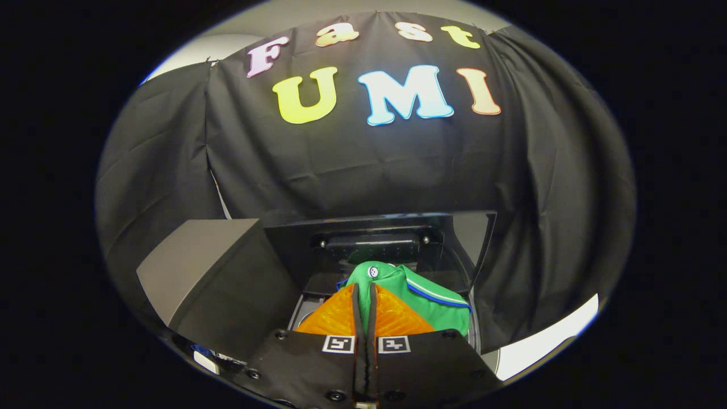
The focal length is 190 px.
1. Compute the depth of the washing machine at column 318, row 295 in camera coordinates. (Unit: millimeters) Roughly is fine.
around 397 mm
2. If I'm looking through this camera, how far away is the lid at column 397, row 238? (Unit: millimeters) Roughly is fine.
around 254 mm
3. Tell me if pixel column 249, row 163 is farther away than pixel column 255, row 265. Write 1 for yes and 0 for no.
1
